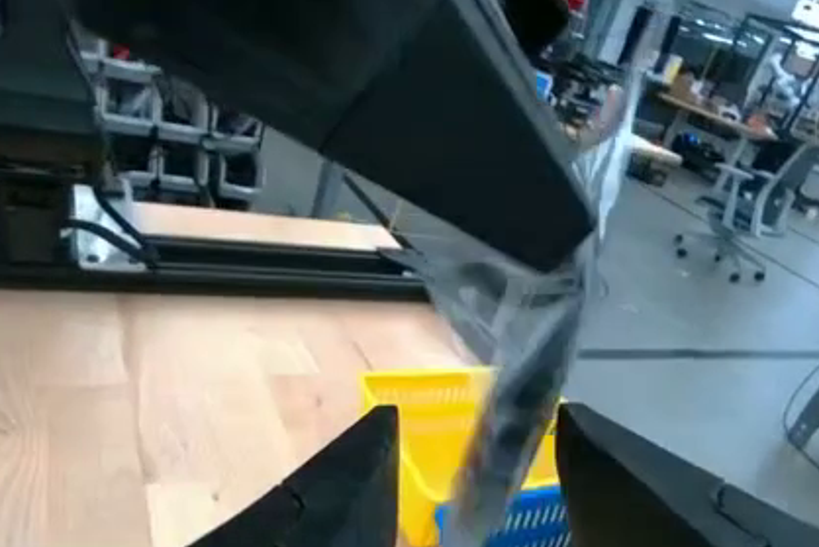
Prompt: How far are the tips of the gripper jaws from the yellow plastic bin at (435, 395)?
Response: 33.8 cm.

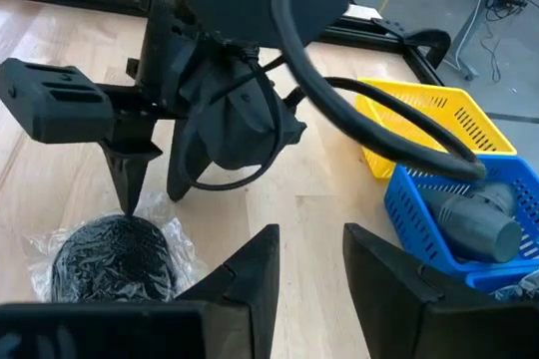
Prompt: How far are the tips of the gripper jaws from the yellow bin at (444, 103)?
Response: 36.9 cm.

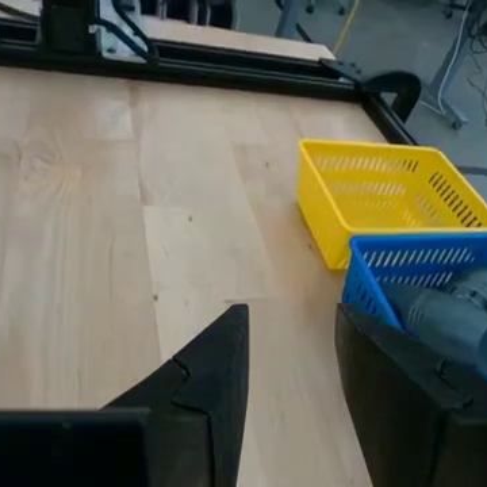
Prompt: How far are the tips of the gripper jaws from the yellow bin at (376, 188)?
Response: 34.2 cm.

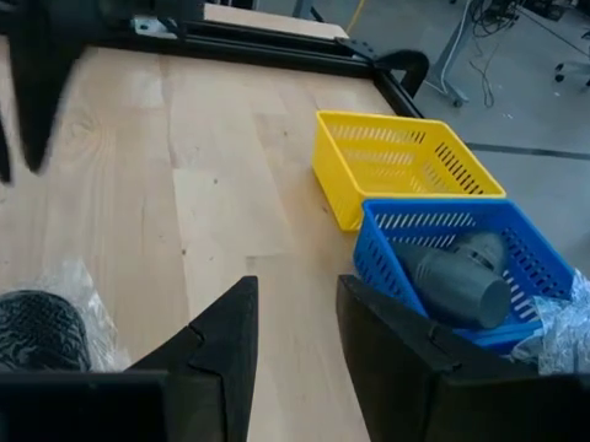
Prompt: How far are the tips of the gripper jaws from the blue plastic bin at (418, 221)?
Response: 24.4 cm.

